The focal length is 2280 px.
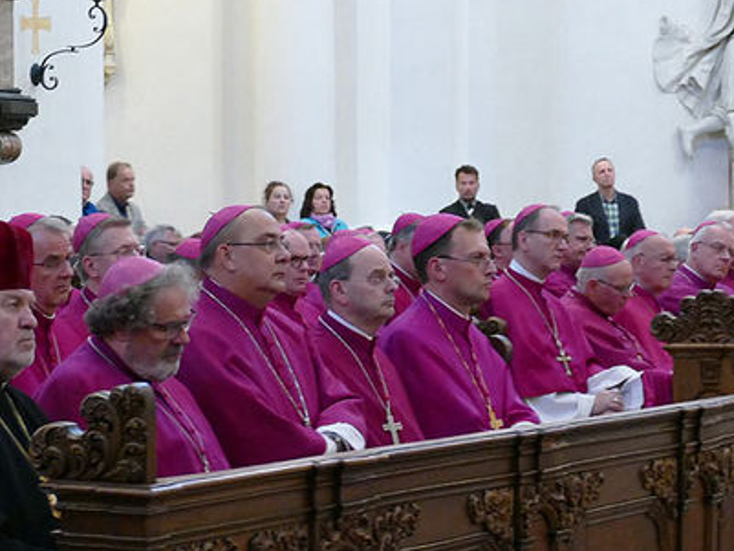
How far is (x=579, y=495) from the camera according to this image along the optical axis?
18.6ft

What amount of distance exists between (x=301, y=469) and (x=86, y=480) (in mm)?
554

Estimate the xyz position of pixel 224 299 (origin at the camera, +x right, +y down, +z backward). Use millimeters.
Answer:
(-392, 65, -6258)

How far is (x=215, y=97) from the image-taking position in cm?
1910

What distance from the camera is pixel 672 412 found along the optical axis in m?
6.18

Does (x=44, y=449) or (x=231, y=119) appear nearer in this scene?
(x=44, y=449)

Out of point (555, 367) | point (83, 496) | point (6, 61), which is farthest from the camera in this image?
point (6, 61)

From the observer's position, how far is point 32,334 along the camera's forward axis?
5.22 meters

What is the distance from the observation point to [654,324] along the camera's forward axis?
7016 mm

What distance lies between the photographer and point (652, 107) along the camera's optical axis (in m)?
19.0

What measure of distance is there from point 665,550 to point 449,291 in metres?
1.48

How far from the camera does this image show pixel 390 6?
712 inches

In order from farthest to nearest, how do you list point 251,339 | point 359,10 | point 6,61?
point 359,10 → point 6,61 → point 251,339

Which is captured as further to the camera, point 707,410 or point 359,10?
point 359,10

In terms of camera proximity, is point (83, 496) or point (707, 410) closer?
point (83, 496)

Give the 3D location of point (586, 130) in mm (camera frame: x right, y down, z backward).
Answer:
(1830, -1204, -19106)

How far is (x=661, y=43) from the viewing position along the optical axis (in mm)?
18965

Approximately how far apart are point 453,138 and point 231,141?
1.96 metres

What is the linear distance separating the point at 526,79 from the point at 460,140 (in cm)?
99

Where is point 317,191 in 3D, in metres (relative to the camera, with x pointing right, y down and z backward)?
(-0.33, -0.56, -15.22)

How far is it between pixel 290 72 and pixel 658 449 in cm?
1260

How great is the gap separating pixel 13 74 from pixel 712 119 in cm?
806

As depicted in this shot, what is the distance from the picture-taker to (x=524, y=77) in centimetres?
1908
